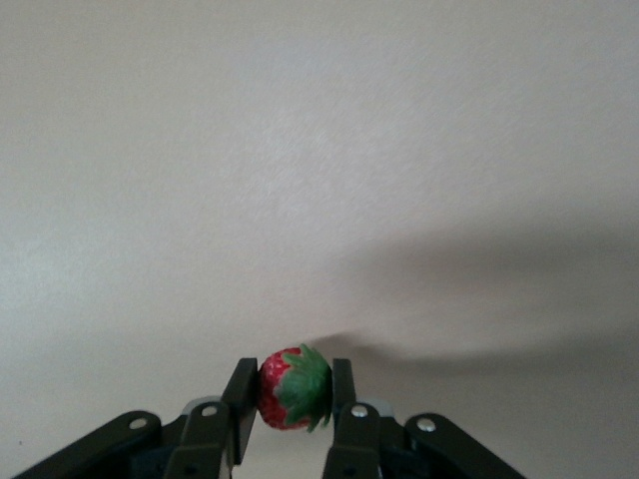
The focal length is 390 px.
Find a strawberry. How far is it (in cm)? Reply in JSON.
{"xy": [296, 386], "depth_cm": 14.0}
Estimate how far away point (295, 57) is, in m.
0.17
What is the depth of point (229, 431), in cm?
11.4
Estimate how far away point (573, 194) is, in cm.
15.1
